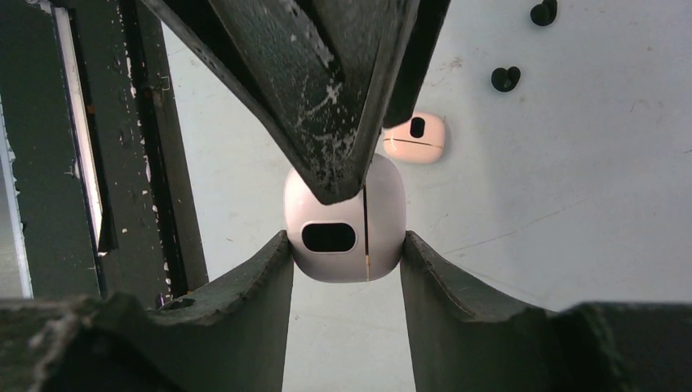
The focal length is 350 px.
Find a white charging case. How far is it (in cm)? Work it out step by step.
Location: (344, 252)
Opposite edges: (287, 232), (405, 211)
Size in the image = √((405 - 287)² + (232 - 211)²) = 120 px
Physical size ≈ 4.2 cm
Depth = focal length · physical size / size in the image = 350 · 4.2 / 120 = 12.2 cm
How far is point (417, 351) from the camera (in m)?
0.110
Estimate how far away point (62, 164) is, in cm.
31.5
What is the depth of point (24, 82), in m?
0.318
